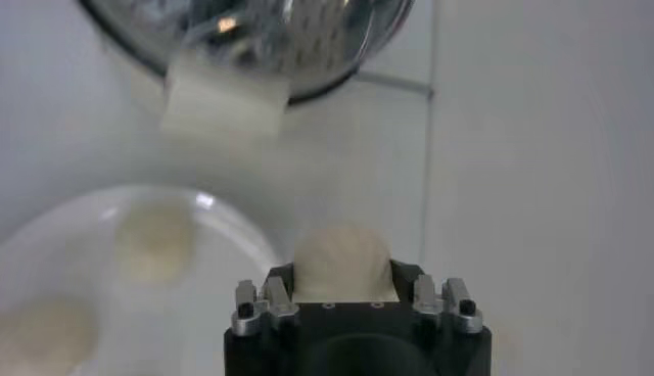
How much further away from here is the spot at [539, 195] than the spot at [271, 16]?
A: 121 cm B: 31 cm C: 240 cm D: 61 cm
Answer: B
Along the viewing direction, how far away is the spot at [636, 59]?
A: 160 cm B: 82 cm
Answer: B
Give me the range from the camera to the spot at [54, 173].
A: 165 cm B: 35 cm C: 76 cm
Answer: B
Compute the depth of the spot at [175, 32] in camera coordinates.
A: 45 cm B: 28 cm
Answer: B
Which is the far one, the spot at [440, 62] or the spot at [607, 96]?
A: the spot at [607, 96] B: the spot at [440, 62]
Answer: A
